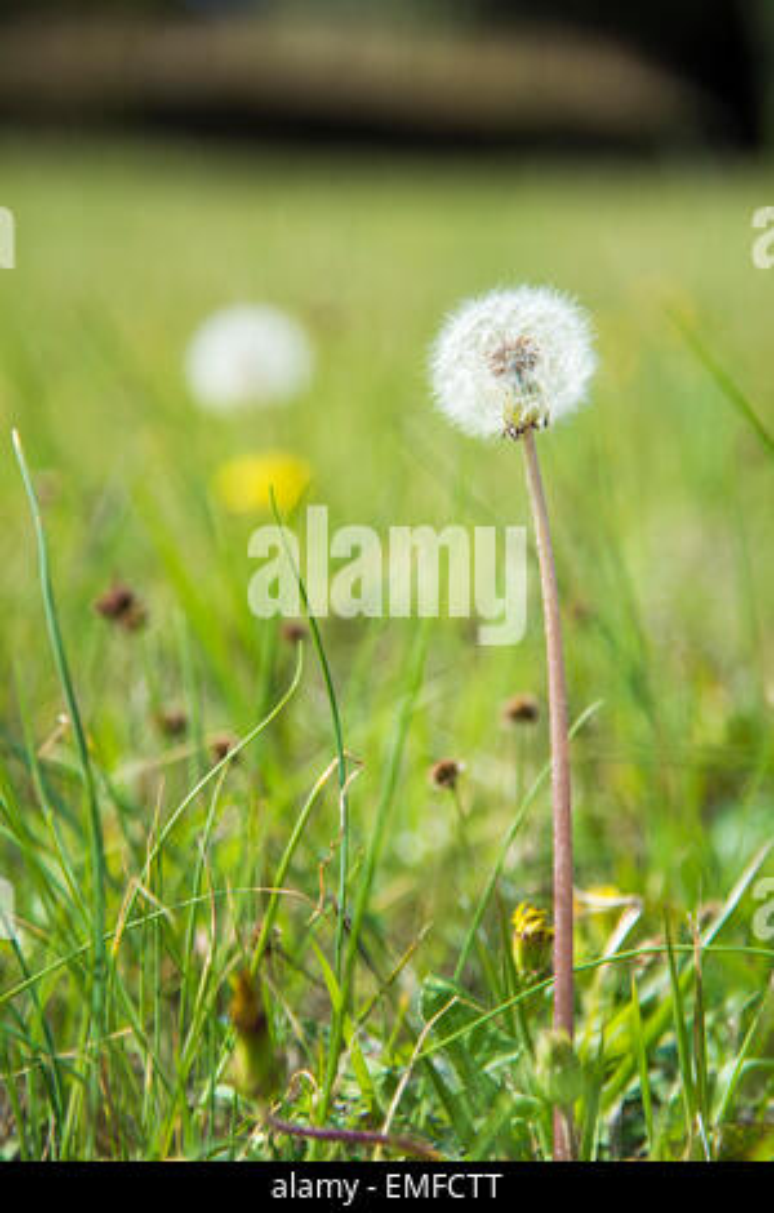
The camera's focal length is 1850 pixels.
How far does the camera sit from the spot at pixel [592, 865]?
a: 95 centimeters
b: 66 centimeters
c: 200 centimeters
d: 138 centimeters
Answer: b
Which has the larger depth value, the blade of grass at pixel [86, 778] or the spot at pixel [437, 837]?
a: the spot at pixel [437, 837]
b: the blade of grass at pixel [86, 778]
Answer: a
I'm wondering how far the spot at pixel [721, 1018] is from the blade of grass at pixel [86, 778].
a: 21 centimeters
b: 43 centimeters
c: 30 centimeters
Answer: a
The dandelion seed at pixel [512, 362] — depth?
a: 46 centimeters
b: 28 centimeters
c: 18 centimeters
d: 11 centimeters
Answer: a
